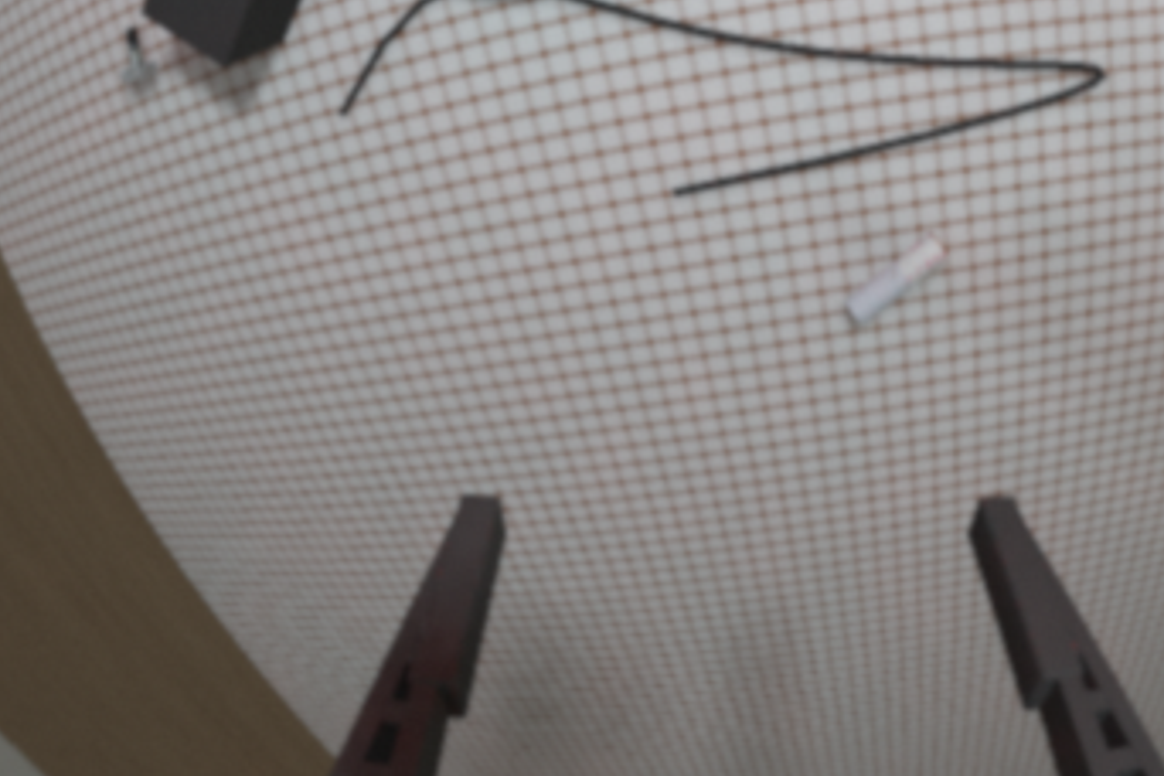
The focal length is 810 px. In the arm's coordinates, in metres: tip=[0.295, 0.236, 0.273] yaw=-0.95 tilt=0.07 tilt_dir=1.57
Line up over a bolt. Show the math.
Bolt: pixel (137, 59)
Spot straight below the gripper: (740, 110)
Offset right in the picture ~ -0.290 m
Offset up in the picture ~ 0.033 m
Picture right, in the arm's axes = (cos(yaw), sin(yaw)) = (cos(-0.95), sin(-0.95)) = (0.582, -0.813)
Picture up, in the arm's axes = (-sin(yaw), cos(yaw)) = (0.813, 0.582)
Move = offset right * picture right + offset up * picture up = -0.290 * (0.582, -0.813) + 0.033 * (0.813, 0.582) = (-0.142, 0.255) m
Goal = tip + move = (0.295, 0.236) + (-0.142, 0.255) = (0.153, 0.491) m
Distance to move = sqrt((-0.142)**2 + 0.255**2) = 0.292 m
Lined up before moving (within 0.02 m)? 0.292 >= 0.02, so no
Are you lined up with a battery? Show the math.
Battery: pixel (896, 277)
Spot straight below the gripper: (740, 110)
Offset right in the picture ~ 0.072 m
Offset up in the picture ~ -0.068 m
Picture right, in the arm's axes = (cos(yaw), sin(yaw)) = (cos(-0.95), sin(-0.95)) = (0.582, -0.813)
Picture up, in the arm's axes = (-sin(yaw), cos(yaw)) = (0.813, 0.582)
Move = offset right * picture right + offset up * picture up = 0.072 * (0.582, -0.813) + (-0.068) * (0.813, 0.582) = (-0.013, -0.098) m
Goal = tip + move = (0.295, 0.236) + (-0.013, -0.098) = (0.282, 0.138) m
Distance to move = sqrt((-0.013)**2 + (-0.098)**2) = 0.099 m
Lined up (within 0.02 m)? 0.099 >= 0.02, so no
